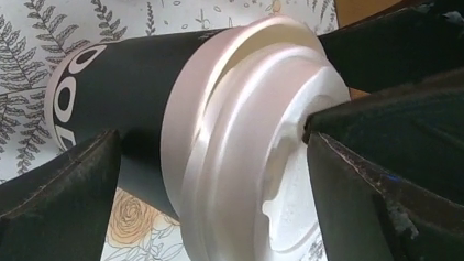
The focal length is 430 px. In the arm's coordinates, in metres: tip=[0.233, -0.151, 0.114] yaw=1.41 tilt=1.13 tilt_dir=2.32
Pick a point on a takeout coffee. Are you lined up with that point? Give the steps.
Takeout coffee: at (205, 141)
Going straight down, the gripper lands at: (213, 142)
Gap right in the picture: about -0.019 m
Gap up in the picture: about 0.004 m
Picture right, in the arm's axes = (cos(yaw), sin(yaw)) = (cos(1.41), sin(1.41)) = (0.160, 0.987)
Picture up, in the arm's axes = (-sin(yaw), cos(yaw)) = (-0.987, 0.160)
Move = gap right * picture right + gap up * picture up = -0.019 * (0.160, 0.987) + 0.004 * (-0.987, 0.160) = (-0.007, -0.018) m
New position = tip + move = (0.233, -0.151) + (-0.007, -0.018) = (0.226, -0.169) m
Distance to move = sqrt((-0.007)^2 + (-0.018)^2) = 0.019 m
Lined up (within 0.02 m)? 0.019 < 0.02, so yes
